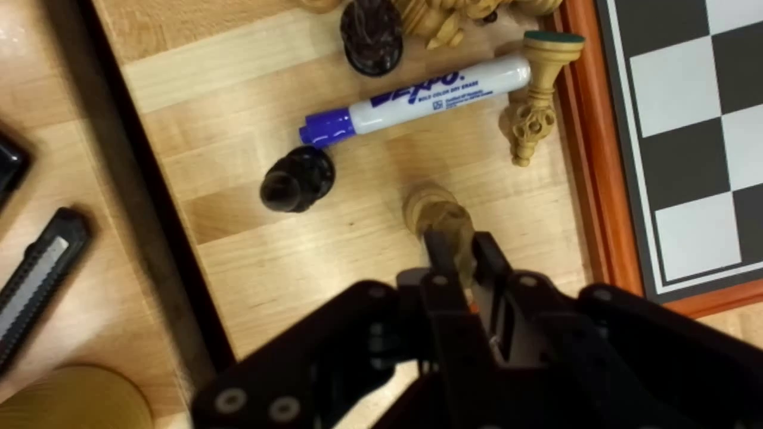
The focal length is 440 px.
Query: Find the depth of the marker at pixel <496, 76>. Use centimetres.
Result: roughly 22 cm
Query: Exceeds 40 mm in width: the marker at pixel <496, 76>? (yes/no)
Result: no
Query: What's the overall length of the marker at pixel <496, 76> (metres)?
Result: roughly 0.12 m
